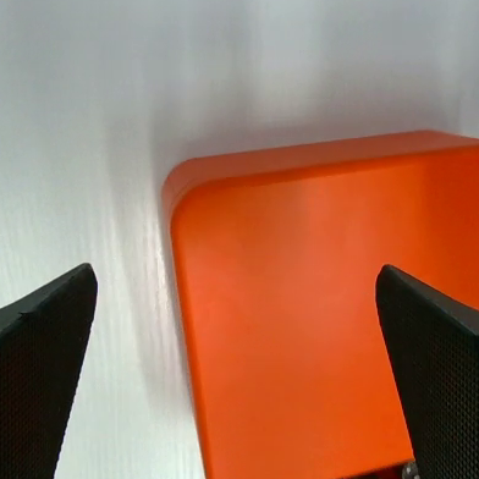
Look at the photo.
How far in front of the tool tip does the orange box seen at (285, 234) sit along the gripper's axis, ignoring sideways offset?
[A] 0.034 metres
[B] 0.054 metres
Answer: B
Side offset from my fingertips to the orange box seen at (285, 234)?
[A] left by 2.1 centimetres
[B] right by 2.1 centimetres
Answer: B
